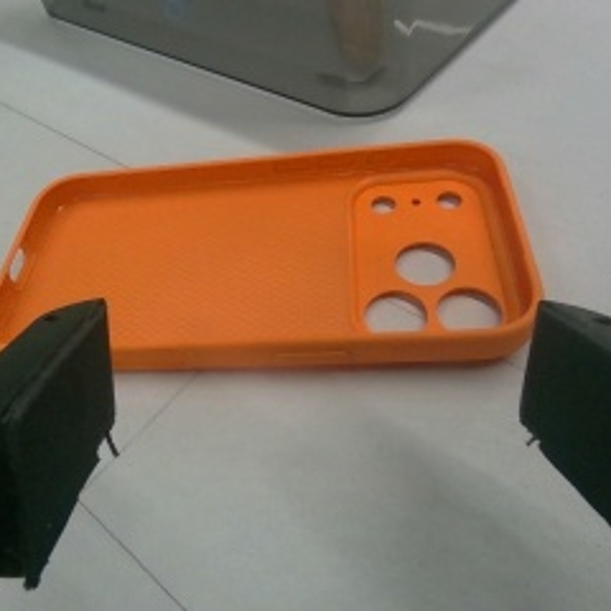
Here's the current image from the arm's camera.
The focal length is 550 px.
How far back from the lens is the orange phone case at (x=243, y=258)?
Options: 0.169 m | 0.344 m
0.169 m
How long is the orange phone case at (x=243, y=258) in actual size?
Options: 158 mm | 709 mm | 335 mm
158 mm
